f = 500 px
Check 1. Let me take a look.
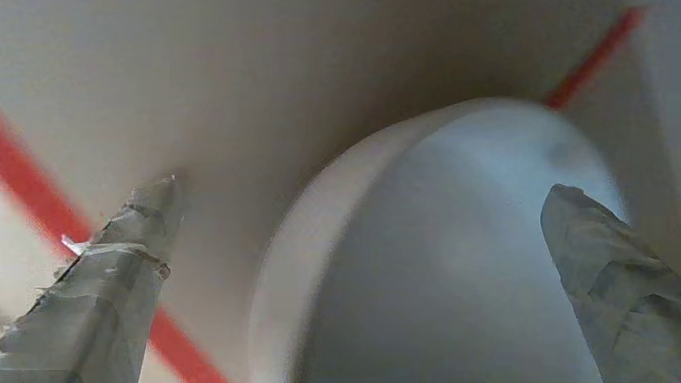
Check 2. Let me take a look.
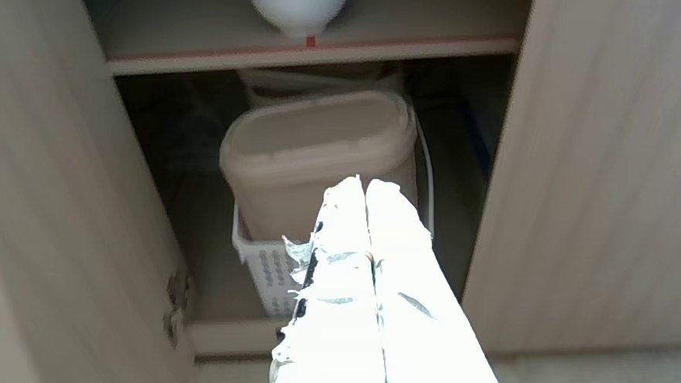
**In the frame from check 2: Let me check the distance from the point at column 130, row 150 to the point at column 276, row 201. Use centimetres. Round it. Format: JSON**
{"answer_cm": 18}

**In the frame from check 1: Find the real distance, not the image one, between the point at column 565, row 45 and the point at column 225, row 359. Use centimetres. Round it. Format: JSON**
{"answer_cm": 20}

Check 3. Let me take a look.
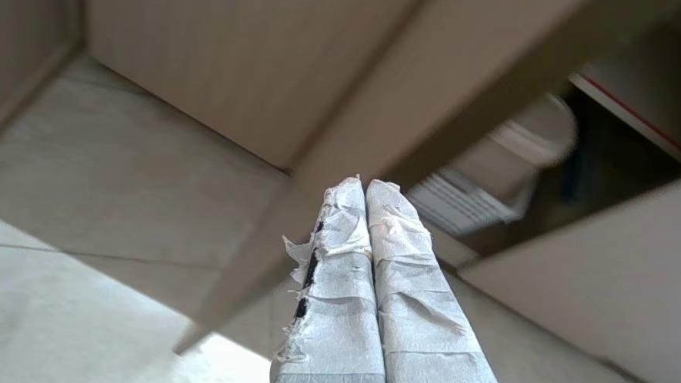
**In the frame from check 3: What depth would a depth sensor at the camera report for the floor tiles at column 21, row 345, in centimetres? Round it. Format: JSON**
{"answer_cm": 74}

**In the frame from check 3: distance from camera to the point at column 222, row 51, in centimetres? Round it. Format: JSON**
{"answer_cm": 80}

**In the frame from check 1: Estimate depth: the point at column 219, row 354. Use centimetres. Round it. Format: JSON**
{"answer_cm": 15}

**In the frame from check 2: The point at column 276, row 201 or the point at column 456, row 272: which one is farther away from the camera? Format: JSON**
{"answer": "point at column 456, row 272"}

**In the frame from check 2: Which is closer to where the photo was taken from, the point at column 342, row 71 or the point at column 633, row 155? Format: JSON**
{"answer": "point at column 633, row 155"}

